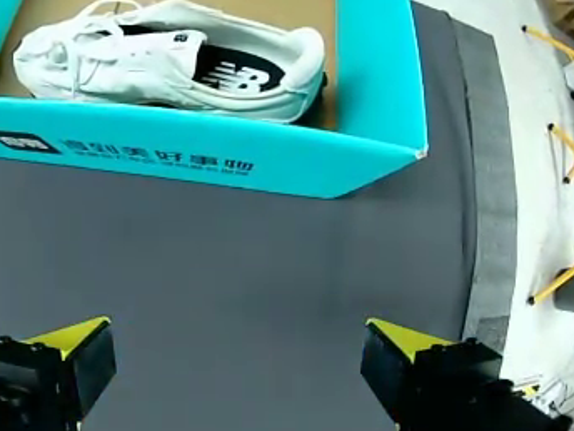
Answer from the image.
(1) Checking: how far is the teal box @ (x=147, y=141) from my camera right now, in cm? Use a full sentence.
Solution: The camera is separated from the teal box @ (x=147, y=141) by 20.3 centimetres.
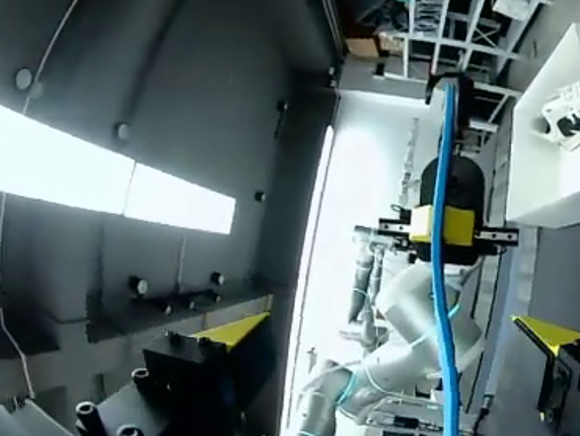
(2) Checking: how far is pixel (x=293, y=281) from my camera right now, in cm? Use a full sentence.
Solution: The camera is separated from pixel (x=293, y=281) by 496.7 centimetres.
